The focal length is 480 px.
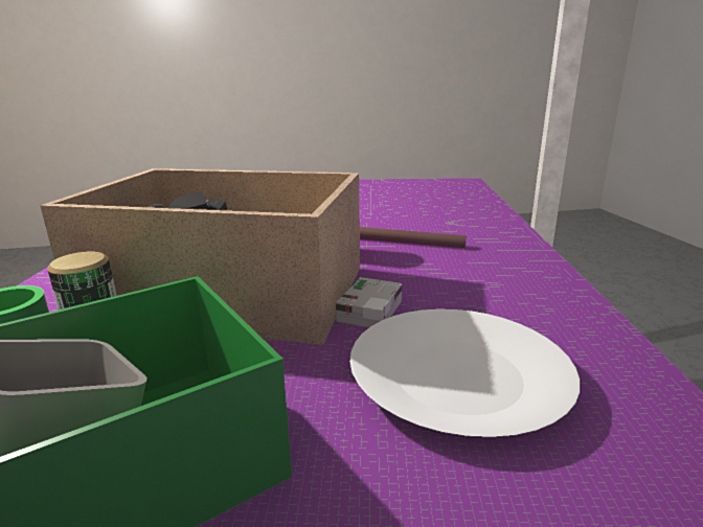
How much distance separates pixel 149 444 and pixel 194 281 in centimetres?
22.0

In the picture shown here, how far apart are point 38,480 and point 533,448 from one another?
0.391 m

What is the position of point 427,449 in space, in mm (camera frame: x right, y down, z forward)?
(69, 171, 441)

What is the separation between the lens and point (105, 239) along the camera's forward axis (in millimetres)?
618

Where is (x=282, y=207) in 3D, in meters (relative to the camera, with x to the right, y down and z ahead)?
(-0.119, -0.097, 0.821)

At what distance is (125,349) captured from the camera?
0.490 metres

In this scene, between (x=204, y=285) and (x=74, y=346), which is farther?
(x=204, y=285)

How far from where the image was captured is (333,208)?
0.619 metres

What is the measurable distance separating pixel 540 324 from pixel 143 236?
53.8cm

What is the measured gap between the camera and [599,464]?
423 millimetres

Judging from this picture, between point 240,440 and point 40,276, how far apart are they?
2.194 feet

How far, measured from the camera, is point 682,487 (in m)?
0.399

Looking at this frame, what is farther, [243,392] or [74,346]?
[74,346]

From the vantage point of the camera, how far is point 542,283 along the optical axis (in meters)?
0.777

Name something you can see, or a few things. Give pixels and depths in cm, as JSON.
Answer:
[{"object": "box", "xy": [368, 302], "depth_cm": 65.1}, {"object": "plate", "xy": [465, 372], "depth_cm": 54.4}, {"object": "tray", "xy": [38, 411], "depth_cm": 31.2}]

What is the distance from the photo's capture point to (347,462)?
0.425 m

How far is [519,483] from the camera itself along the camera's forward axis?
40.4 centimetres

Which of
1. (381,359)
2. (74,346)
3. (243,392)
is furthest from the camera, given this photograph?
(381,359)
